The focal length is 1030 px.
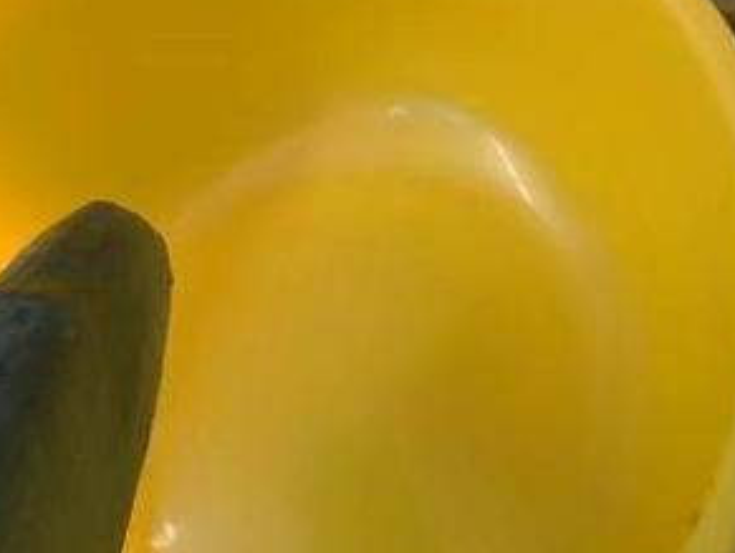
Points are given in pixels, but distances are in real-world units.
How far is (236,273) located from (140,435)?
4.7 centimetres

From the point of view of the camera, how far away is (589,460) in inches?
4.43

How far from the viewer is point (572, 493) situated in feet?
0.370

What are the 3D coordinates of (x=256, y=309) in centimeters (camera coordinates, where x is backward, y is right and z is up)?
(-14.2, -1.5, -0.4)

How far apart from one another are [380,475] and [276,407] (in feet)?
0.059

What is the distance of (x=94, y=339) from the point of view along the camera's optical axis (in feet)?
0.268

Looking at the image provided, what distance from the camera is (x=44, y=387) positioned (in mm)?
70

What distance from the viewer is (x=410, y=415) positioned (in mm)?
129

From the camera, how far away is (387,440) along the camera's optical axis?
0.129m

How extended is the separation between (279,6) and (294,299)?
1.56 inches

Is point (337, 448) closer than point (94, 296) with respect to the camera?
No

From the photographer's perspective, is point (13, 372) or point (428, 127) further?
point (428, 127)

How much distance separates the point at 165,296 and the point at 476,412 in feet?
0.133

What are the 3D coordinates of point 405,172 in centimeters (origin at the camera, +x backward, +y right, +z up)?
(-13.8, 0.5, 1.4)

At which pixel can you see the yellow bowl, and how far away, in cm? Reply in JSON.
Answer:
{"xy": [342, 263], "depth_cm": 13.9}

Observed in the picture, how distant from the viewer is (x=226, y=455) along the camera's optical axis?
137 mm

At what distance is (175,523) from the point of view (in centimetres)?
13.5
